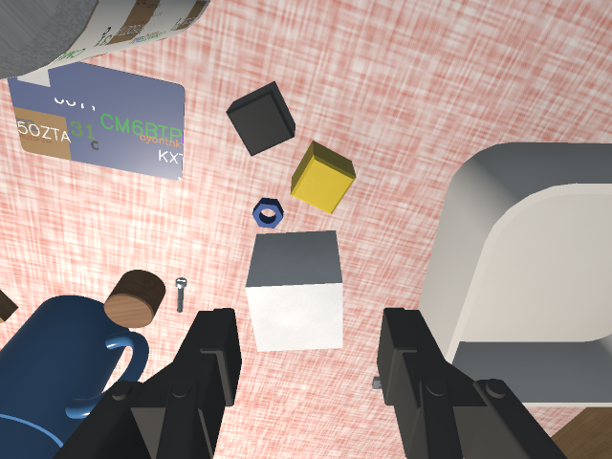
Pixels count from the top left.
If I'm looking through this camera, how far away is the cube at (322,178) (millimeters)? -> Maybe 182 mm.
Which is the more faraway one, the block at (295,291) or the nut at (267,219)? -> I'd go with the nut.
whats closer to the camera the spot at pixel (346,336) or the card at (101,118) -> The nearer one is the card at (101,118).
